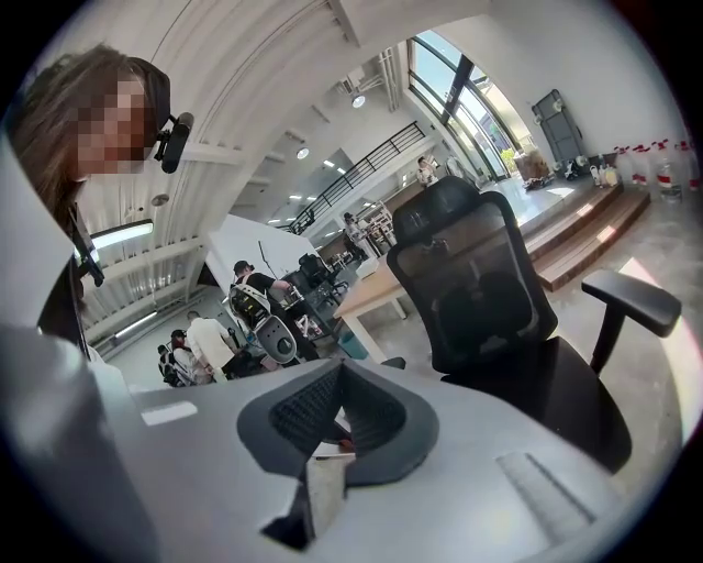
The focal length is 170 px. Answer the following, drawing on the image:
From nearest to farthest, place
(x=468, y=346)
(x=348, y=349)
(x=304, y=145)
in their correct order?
(x=468, y=346)
(x=348, y=349)
(x=304, y=145)

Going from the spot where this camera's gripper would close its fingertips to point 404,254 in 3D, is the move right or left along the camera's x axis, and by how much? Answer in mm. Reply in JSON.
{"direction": "right", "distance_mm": 249}

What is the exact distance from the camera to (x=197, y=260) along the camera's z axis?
3010 mm

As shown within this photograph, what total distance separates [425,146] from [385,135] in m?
1.807

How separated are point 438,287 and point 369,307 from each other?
15.33 inches

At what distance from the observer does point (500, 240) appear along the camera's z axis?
0.454 metres

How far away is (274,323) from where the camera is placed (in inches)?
56.30

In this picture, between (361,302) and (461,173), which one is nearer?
(361,302)

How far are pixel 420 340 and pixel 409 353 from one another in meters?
0.173

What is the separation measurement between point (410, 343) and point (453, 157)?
261.40 inches

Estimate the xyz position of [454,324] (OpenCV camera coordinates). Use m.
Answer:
(0.397, 0.173, 0.546)

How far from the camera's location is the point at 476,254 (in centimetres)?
50.7

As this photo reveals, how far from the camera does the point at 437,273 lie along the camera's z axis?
1.942 feet

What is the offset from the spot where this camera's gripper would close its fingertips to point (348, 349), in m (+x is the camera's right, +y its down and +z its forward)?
(0.019, 0.734, 1.665)

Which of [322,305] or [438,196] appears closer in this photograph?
[438,196]

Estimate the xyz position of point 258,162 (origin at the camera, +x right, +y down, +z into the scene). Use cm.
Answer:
(-123.7, -162.0, 187.1)

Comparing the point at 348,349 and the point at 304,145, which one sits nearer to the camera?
the point at 348,349

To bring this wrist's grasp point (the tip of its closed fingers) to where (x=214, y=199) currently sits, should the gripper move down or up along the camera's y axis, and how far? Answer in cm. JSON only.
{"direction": "up", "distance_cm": 131.7}

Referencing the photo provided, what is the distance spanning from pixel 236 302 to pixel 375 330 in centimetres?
167.4

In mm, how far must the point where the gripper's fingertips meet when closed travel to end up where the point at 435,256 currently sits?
618

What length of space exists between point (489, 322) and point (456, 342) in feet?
0.466

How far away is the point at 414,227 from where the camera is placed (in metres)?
0.630

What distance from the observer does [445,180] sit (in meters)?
0.532

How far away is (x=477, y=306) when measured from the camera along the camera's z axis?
0.500m

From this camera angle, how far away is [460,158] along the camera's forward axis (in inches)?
174.78

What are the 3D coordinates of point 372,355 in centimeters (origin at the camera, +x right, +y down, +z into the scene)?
(17.0, 51.9, 105.2)

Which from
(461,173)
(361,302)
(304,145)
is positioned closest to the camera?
(361,302)
